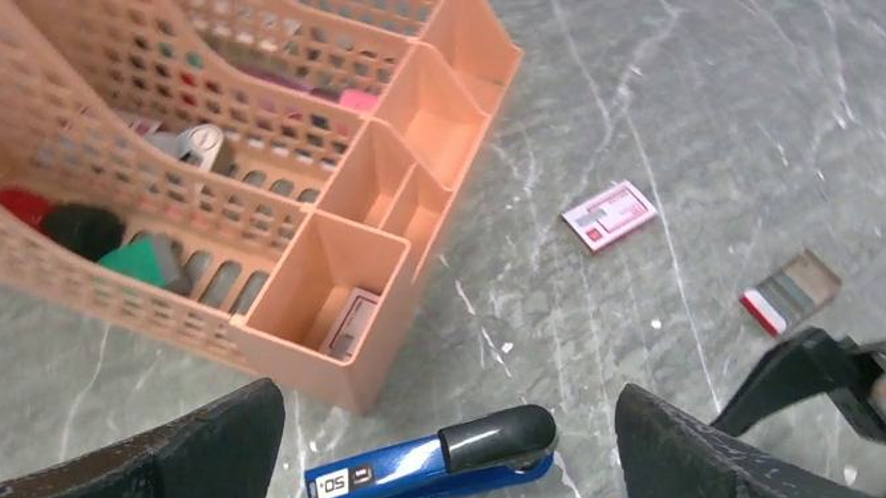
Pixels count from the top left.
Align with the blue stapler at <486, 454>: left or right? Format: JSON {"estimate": "right"}
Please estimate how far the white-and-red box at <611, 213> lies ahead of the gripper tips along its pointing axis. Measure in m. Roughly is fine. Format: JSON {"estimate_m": 0.27}
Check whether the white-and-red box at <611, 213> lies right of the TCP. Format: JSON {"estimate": true}
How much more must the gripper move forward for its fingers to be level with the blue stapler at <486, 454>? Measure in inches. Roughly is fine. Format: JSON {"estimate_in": 2}
